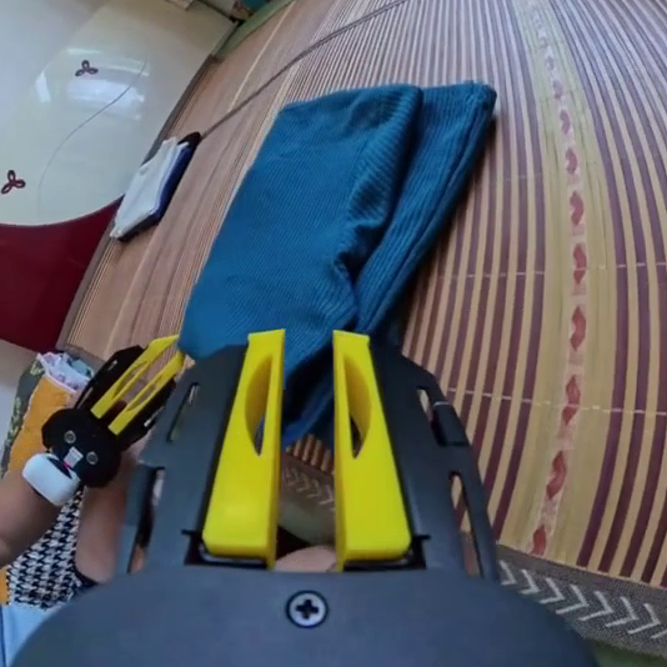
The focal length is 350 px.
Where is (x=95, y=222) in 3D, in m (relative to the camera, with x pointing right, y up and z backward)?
(-0.902, 0.431, -1.105)

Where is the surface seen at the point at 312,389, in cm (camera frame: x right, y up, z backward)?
(-1.5, -4.1, -25.5)

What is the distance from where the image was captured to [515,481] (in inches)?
6.73

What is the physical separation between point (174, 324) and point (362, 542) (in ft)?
1.834

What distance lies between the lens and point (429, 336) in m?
0.243

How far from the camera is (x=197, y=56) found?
1.344 m

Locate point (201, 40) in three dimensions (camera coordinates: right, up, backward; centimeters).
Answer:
(-64.6, 152.2, -135.1)

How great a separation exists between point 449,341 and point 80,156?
4.954ft

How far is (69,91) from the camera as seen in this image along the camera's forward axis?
98.2 centimetres

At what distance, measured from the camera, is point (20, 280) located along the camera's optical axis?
0.929 meters

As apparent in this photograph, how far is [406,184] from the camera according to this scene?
0.282 metres

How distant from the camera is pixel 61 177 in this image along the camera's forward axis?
1.004 metres

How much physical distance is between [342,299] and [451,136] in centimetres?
16.6

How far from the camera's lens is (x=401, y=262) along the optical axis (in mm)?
248

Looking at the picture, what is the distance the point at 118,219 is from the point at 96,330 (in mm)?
446

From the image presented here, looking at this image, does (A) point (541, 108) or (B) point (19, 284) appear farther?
(B) point (19, 284)

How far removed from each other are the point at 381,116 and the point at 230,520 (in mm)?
365

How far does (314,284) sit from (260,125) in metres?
0.494

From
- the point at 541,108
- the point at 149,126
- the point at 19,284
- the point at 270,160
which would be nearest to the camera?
the point at 541,108

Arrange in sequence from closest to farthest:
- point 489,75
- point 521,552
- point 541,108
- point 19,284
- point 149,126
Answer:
point 521,552 → point 541,108 → point 489,75 → point 19,284 → point 149,126

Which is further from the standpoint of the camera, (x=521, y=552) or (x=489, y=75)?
(x=489, y=75)

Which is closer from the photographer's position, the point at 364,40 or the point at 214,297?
the point at 214,297

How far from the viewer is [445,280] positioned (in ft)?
0.816
